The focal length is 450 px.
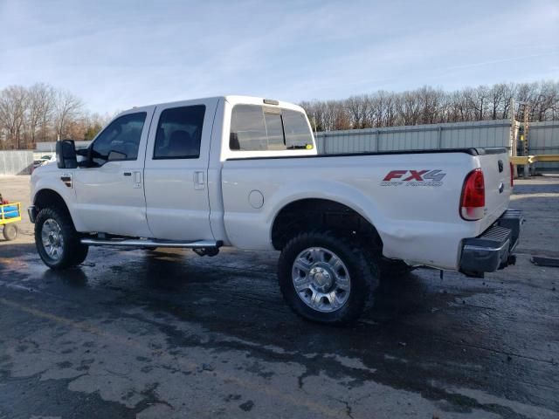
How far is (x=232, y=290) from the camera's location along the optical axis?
5.48 m

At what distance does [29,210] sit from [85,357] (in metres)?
3.77

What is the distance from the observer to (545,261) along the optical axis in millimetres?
6387

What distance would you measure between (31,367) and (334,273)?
2607 mm

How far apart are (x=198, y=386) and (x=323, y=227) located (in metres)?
1.85

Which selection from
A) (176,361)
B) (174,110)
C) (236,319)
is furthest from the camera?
(174,110)

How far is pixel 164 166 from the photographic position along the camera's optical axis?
17.0ft

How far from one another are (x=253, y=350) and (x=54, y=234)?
417cm

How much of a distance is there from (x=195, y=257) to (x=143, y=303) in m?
2.24

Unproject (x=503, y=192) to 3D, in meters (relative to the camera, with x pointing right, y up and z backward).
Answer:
(2.19, 0.17, -4.45)

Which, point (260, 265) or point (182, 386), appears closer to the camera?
point (182, 386)

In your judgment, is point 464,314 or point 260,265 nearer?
point 464,314

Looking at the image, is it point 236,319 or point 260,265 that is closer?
point 236,319

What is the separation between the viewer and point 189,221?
5012mm

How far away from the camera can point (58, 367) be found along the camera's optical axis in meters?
3.57

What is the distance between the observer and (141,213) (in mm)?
5438

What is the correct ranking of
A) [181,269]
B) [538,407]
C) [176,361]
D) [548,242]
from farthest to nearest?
[548,242], [181,269], [176,361], [538,407]

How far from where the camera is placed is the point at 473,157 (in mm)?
3369

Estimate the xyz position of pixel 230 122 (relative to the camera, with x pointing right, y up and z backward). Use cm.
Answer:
(-54, 95, -498)

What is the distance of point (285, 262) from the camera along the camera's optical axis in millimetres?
4336

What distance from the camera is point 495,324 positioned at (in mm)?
4227

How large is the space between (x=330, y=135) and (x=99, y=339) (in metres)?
28.5

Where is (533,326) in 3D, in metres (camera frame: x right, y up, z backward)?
(2.31, -1.07, -4.13)
